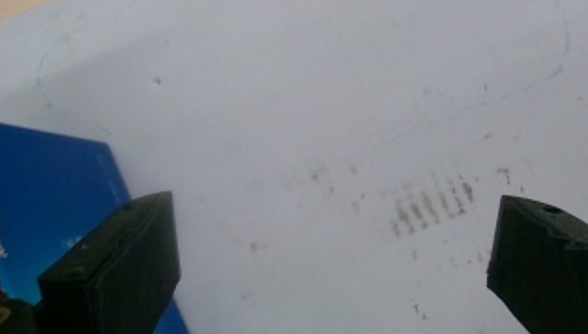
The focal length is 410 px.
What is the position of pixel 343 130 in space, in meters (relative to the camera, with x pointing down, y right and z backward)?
(-0.029, 0.040, -0.333)

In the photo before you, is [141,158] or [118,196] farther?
[141,158]

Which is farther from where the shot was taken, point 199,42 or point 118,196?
point 199,42

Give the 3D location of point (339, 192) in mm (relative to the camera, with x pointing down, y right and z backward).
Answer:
(21, 37, -332)

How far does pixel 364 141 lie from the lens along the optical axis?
33.2 cm

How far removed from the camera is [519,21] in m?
0.331

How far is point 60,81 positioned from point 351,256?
11.00 inches

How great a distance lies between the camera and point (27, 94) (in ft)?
1.108

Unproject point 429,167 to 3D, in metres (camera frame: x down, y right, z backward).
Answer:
(0.001, 0.110, -0.331)

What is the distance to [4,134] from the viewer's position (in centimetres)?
21.2

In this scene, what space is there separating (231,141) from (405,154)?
142mm

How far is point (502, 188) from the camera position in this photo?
1.084 feet

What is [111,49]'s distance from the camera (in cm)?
33.7

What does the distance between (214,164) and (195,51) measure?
0.093 metres

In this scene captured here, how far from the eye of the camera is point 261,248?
33.3 centimetres

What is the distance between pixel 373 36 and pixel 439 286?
0.210 m

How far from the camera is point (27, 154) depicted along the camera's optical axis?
223mm

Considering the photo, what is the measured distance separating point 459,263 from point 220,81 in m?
0.247

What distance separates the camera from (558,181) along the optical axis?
0.330 metres

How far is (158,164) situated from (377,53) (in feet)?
0.656
